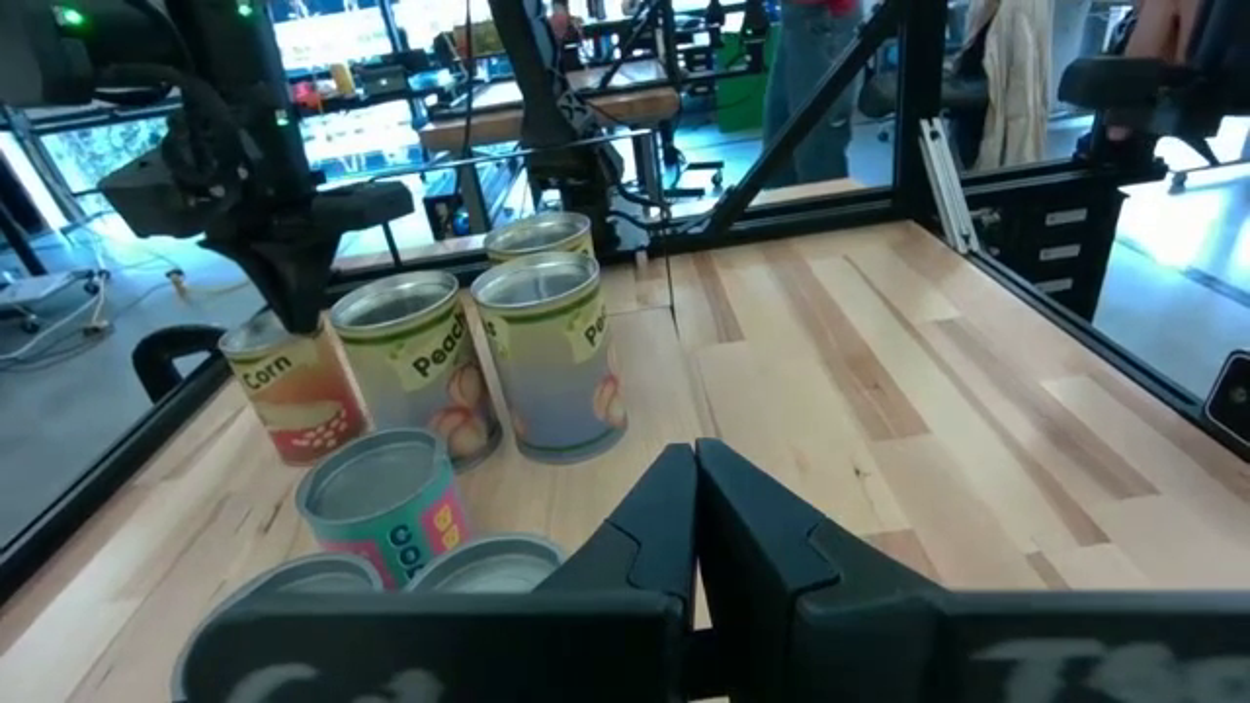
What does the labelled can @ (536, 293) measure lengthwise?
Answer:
12 cm.
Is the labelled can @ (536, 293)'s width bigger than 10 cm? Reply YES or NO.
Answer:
NO.
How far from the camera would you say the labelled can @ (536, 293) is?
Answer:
The depth is 33 cm.
